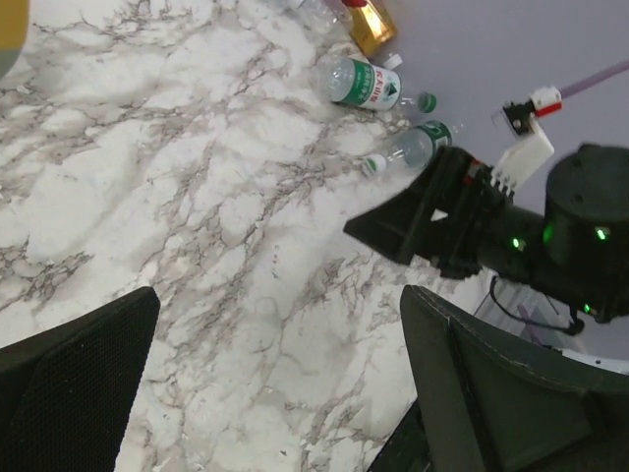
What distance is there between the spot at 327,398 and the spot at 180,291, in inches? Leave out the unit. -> 8.4
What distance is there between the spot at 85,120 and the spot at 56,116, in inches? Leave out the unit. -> 1.1
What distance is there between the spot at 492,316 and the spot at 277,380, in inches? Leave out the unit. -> 16.1
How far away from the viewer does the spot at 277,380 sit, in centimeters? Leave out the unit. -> 47.3
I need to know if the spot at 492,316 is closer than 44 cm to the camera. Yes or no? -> No
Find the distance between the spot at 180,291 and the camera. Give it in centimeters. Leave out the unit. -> 44.5
